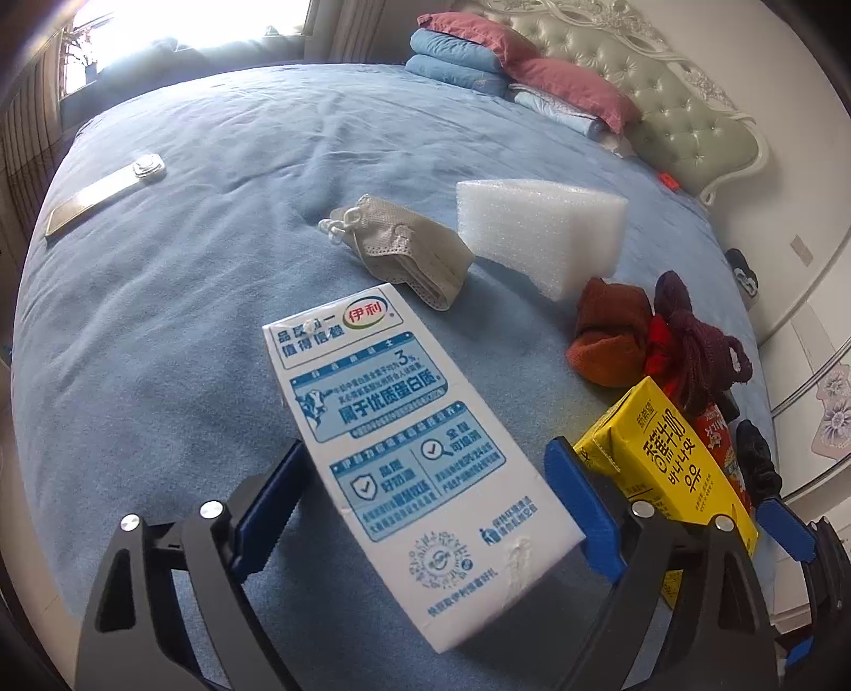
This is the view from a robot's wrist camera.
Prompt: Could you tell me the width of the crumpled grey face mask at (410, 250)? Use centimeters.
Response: approximately 4.2 centimeters

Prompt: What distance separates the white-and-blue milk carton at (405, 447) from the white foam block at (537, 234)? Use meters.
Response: approximately 0.130 meters

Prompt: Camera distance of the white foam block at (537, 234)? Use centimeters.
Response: approximately 15.5 centimeters

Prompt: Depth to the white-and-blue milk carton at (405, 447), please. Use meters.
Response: approximately 0.082 meters

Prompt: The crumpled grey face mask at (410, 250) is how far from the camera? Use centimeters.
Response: approximately 15.9 centimeters

